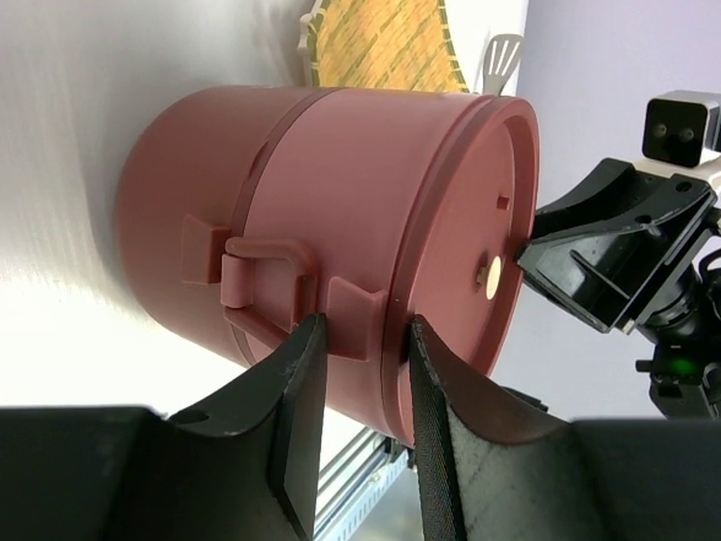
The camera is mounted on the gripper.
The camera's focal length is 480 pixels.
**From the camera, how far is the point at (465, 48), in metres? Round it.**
approx. 0.53 m

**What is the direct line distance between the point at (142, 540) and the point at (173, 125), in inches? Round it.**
approx. 8 in

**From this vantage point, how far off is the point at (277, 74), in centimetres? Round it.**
approx. 30 cm

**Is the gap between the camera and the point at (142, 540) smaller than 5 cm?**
yes

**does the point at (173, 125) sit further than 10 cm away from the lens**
yes

